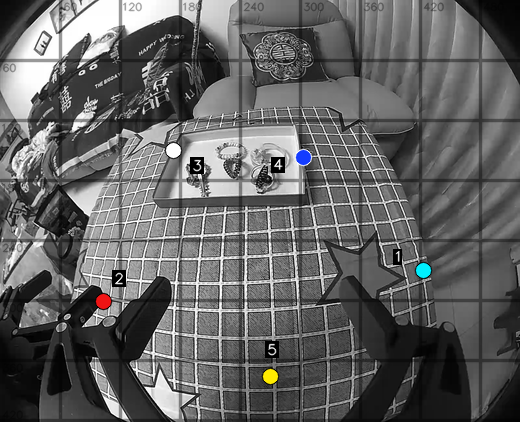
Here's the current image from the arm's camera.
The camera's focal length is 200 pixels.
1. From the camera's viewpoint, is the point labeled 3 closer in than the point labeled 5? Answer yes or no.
no
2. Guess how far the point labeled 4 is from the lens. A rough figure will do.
413 mm or so.
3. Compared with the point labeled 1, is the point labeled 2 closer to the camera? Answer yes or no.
no
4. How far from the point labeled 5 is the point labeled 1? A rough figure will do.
Looks like 316 mm.
